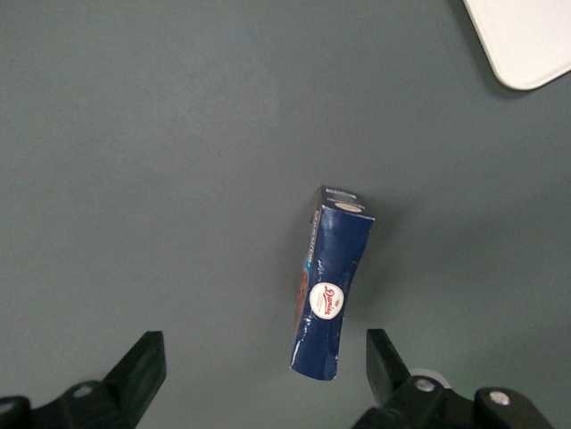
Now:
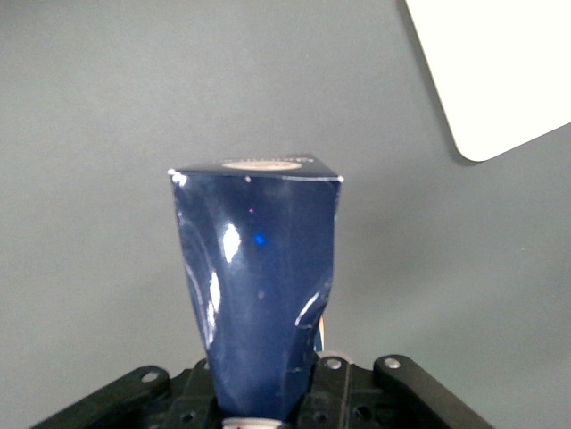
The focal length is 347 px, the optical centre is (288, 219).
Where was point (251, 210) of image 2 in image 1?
moved
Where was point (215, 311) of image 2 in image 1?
moved
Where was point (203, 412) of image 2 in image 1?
on the gripper
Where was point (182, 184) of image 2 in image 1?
moved
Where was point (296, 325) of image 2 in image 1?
moved
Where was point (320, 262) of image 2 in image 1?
moved
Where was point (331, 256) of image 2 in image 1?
moved
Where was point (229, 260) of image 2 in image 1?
moved
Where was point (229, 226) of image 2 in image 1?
moved
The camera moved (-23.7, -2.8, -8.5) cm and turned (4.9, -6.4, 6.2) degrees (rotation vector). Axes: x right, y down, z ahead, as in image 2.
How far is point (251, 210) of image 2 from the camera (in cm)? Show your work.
Match in image 1: it moved, so can't triangulate
Depth by eye ≈ 8.6 cm
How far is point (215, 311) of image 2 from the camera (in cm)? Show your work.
Match in image 1: it moved, so can't triangulate
Depth by eye ≈ 9.2 cm
